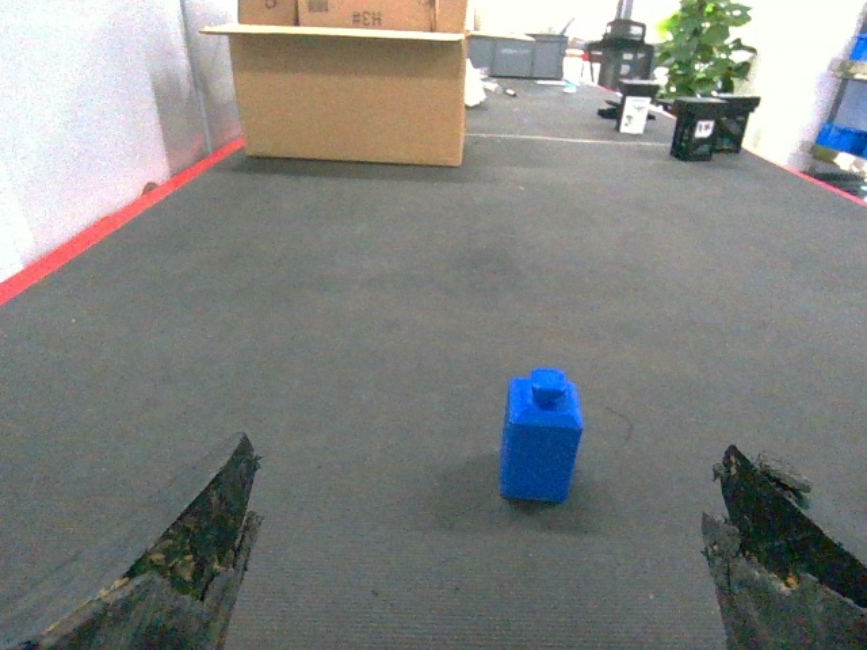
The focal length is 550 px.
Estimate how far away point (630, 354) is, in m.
0.532
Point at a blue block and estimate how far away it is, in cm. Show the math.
Pixel: (543, 427)
Endpoints: (503, 430), (580, 438)
Apparent size = sqrt((580 - 503)**2 + (438 - 430)**2) = 77 px
Actual size ~ 4.7 cm
Distance = focal length * actual size / apparent size = 550 * 4.7 / 77 = 33.6 cm
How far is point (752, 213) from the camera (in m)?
0.953
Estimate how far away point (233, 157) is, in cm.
114.1
